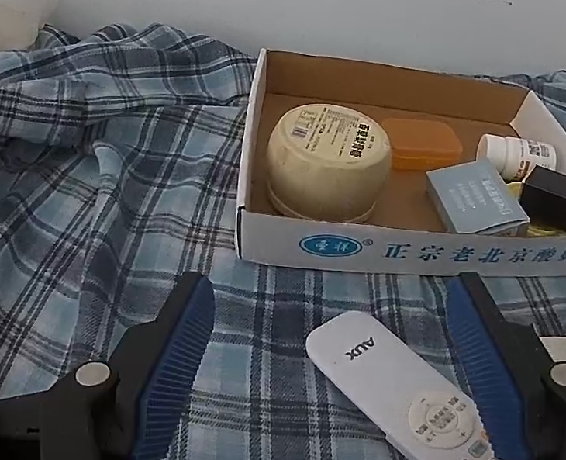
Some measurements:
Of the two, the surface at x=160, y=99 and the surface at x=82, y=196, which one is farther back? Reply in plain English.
As for the surface at x=160, y=99 and the surface at x=82, y=196, the farther away is the surface at x=160, y=99.
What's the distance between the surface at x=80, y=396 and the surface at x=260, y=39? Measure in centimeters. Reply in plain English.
Measured point to point, the surface at x=80, y=396 and the surface at x=260, y=39 are 40 centimetres apart.
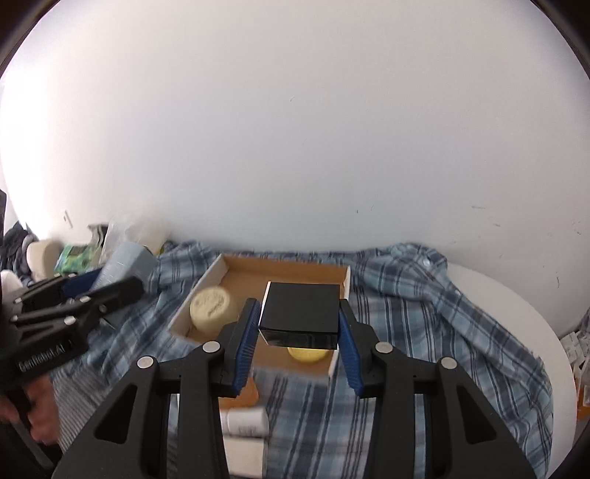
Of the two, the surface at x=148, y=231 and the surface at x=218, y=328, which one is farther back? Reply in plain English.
As for the surface at x=148, y=231 and the surface at x=218, y=328, the farther away is the surface at x=148, y=231.
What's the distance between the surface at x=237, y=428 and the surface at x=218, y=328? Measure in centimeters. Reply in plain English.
Measured point to point, the surface at x=237, y=428 and the surface at x=218, y=328 are 15 centimetres apart.
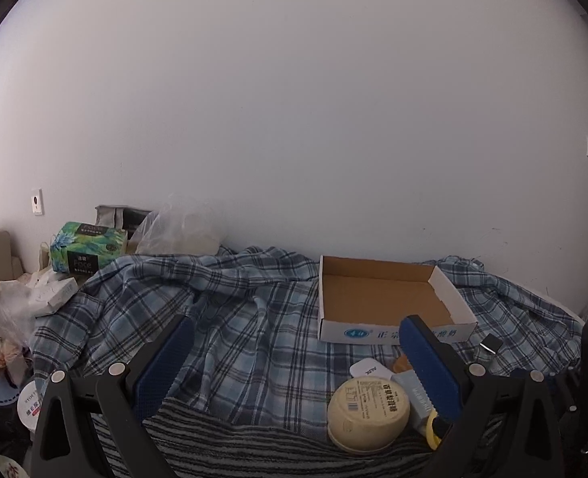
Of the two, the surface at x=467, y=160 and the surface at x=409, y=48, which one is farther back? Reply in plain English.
As for the surface at x=467, y=160 and the surface at x=409, y=48, the farther away is the surface at x=467, y=160.
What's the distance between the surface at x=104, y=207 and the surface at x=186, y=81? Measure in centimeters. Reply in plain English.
Measured point to point, the surface at x=104, y=207 and the surface at x=186, y=81 are 33 centimetres apart.
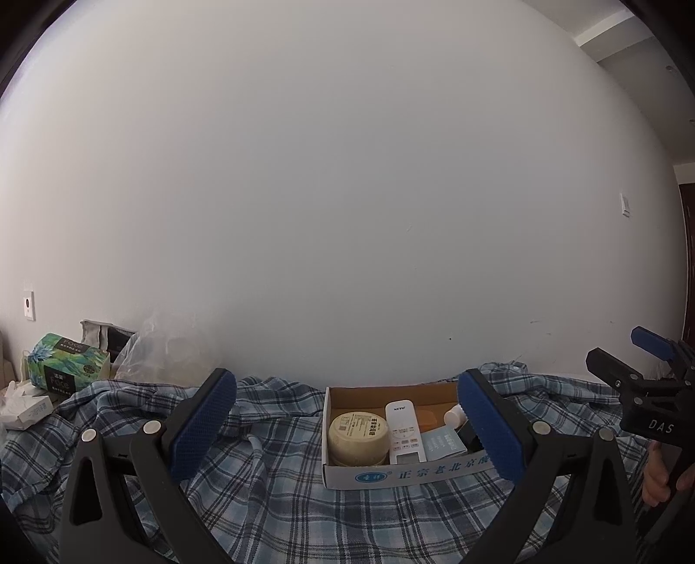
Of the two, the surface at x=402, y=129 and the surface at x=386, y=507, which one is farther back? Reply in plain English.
As for the surface at x=402, y=129 and the surface at x=386, y=507, the farther away is the surface at x=402, y=129.
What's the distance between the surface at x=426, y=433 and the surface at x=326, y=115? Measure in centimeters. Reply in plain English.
Measured point to point, the surface at x=426, y=433 and the surface at x=326, y=115 are 55 centimetres apart.
